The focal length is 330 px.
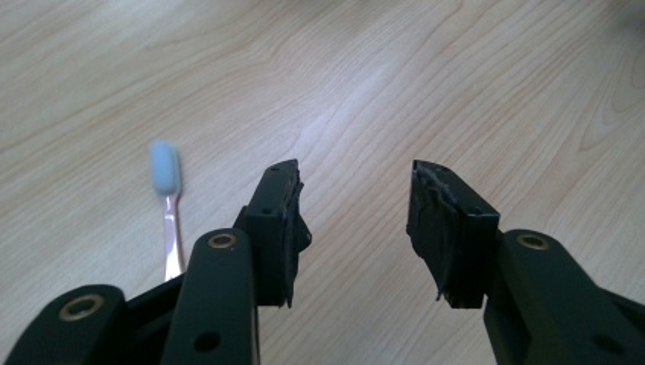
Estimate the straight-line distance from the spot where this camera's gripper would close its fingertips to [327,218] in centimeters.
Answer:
7.1

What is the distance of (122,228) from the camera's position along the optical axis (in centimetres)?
16.3

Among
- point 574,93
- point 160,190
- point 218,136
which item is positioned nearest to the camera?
point 160,190

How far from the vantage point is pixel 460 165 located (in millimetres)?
201

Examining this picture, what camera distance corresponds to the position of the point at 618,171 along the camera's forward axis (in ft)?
0.722

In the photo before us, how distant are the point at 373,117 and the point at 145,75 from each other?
5.22 inches

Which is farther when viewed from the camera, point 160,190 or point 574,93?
point 574,93

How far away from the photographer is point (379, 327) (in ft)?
0.561

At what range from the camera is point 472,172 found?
0.202m

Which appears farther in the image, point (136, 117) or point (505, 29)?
point (505, 29)

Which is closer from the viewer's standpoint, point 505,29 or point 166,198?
point 166,198

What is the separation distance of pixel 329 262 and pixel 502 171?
12.4cm

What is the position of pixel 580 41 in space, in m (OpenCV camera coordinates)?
(0.192, -0.105, 0.244)

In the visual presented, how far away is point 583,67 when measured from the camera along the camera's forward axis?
0.781 feet

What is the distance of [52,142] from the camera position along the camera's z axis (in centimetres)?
16.7

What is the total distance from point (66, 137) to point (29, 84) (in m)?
0.036

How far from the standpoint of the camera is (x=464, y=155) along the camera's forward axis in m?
0.204

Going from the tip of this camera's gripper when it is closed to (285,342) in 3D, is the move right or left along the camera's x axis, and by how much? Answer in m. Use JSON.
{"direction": "left", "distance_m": 0.028}

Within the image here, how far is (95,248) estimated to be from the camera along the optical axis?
159 millimetres

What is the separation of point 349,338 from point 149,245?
110mm

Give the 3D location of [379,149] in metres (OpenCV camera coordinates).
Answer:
(0.033, -0.019, 0.195)

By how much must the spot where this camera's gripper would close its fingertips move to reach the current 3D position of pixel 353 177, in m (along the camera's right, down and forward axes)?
(0.008, -0.005, 0.077)

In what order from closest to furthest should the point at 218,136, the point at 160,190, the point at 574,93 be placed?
the point at 160,190
the point at 218,136
the point at 574,93

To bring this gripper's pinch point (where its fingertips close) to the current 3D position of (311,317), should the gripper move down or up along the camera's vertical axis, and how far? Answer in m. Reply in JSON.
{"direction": "down", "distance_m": 0.066}

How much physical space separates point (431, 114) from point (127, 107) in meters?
0.176

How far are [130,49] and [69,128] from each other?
5.5 centimetres

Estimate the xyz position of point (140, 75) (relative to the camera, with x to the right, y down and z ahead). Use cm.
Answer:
(-10.2, -6.0, 18.3)
